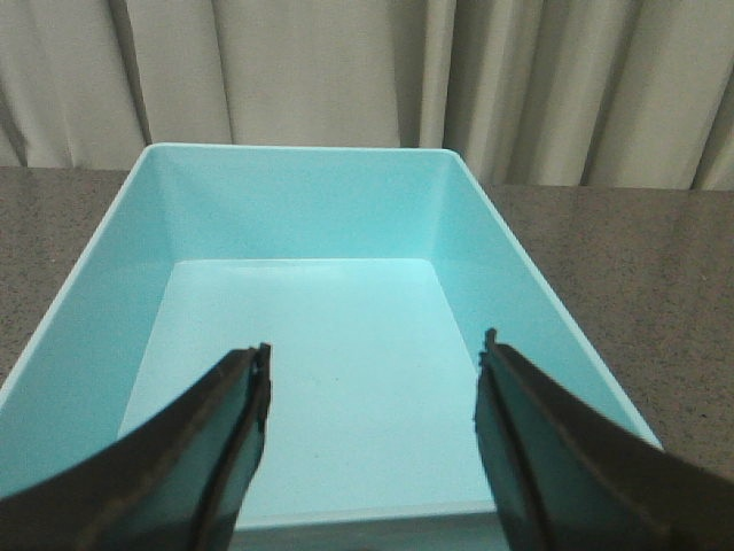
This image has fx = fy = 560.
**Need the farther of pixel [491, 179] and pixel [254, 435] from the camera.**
pixel [491, 179]

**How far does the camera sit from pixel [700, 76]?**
around 61.1 centimeters

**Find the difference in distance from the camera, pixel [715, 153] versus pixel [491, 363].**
around 55.7 centimeters

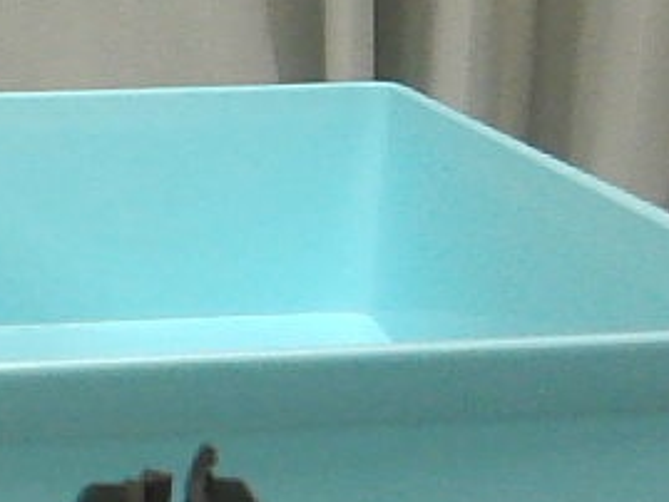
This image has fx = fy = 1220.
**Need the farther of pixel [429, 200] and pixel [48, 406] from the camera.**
pixel [429, 200]

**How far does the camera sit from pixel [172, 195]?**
around 50.2 centimeters

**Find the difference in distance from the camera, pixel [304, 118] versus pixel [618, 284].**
around 19.4 centimeters

